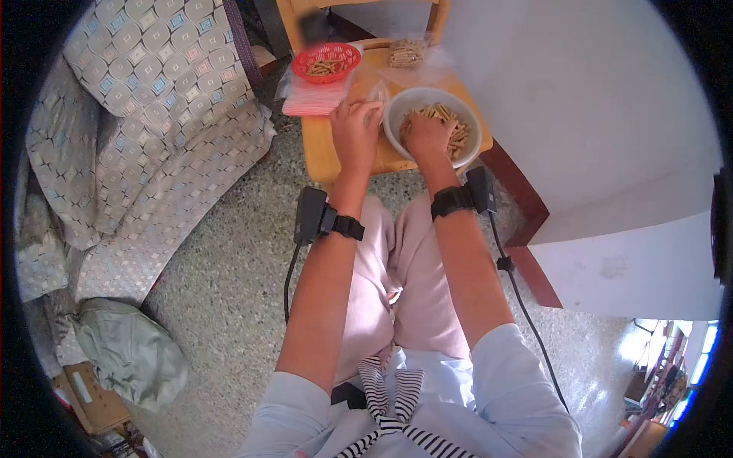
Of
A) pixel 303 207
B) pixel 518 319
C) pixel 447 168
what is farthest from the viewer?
pixel 518 319

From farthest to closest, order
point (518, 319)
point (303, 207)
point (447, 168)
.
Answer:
point (518, 319) → point (447, 168) → point (303, 207)

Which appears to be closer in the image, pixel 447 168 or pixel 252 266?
pixel 447 168

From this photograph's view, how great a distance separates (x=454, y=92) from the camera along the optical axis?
49.2cm

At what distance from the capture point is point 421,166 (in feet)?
1.161

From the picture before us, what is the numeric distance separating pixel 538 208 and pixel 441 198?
0.745 meters

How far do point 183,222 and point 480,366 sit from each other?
104.4cm

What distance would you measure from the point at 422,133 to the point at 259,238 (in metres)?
0.769

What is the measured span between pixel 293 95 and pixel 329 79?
9.3 cm

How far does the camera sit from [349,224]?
0.310m

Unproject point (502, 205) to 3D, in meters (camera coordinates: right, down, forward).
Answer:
(0.578, -0.099, 0.925)

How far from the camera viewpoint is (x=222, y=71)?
0.381 m

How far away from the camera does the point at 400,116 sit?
45.9 centimetres

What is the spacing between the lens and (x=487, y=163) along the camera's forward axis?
93.7 cm

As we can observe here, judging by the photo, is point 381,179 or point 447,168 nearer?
point 447,168

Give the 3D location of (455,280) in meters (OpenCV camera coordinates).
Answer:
(0.111, 0.071, 0.298)

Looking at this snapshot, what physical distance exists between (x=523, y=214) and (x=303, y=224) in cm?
91.6

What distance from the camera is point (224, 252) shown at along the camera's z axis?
871 millimetres

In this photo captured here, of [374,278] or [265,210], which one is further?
[265,210]

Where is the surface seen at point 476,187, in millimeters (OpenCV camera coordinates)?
(145, -55, 301)

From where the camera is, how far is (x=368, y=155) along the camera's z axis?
338mm

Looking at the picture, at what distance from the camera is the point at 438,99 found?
462mm

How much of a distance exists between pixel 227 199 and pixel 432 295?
94.5 centimetres
